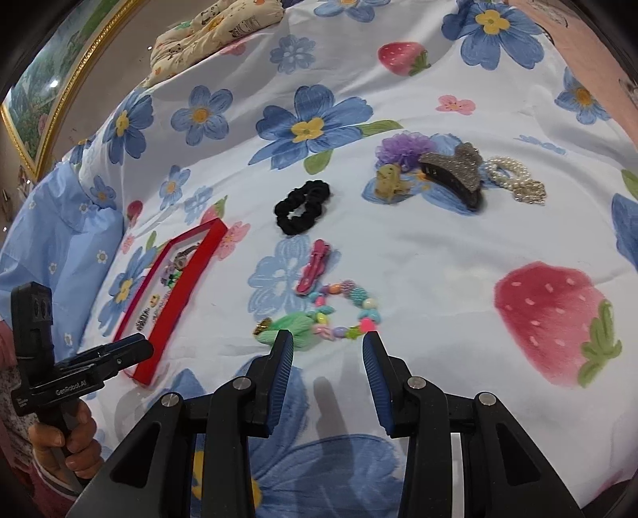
**Question:** To shift a digital zoom from framing the purple scrunchie located at <402, 148> to framing the black scrunchie located at <302, 207>, which horizontal direction must the view pan in the image, right or left?
**Answer:** left

**Question:** If this were one lens of a stereo pair, which would show the larger disparity between left and right images: the green bow or the black scrunchie located at <302, 207>?
**Answer:** the green bow

**Question:** If I tell a helper to swap the purple scrunchie located at <402, 148> with the green bow, in which direction would they carry the purple scrunchie located at <402, 148> across the image, right or left?
**Answer:** left

